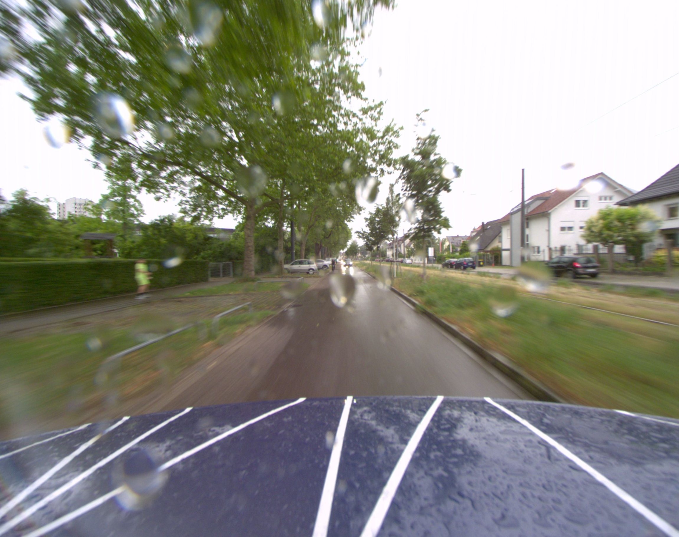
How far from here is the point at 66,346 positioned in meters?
5.35

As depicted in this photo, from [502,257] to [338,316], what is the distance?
4487 centimetres

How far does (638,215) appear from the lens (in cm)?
1980

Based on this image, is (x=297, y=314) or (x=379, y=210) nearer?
(x=297, y=314)

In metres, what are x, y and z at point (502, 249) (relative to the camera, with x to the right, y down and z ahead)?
(24.13, -2.76, 38.42)

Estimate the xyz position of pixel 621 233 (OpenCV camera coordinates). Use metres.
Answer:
(22.66, -2.84, 20.48)

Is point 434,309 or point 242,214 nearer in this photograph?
point 434,309

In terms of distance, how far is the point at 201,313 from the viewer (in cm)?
887

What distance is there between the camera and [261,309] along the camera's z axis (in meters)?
9.28

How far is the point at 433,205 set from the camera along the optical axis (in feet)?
31.0

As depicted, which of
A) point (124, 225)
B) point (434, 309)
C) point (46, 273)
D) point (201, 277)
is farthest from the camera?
point (124, 225)

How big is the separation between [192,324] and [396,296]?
24.5 feet

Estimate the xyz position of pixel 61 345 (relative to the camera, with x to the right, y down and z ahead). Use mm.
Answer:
(-5159, 1419, 5244)

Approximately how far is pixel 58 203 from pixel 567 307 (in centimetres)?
4421

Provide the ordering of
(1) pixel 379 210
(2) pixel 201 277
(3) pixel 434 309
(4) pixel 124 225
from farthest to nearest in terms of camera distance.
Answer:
(4) pixel 124 225, (1) pixel 379 210, (2) pixel 201 277, (3) pixel 434 309

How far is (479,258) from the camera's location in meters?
45.1

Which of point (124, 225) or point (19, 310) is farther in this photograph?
point (124, 225)

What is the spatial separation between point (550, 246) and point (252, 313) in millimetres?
36693

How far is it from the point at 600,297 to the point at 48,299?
19.4 meters

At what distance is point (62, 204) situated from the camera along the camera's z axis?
30189 millimetres

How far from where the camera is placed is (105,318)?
26.4 feet

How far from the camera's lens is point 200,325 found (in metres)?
7.33

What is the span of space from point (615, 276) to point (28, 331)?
99.3 feet
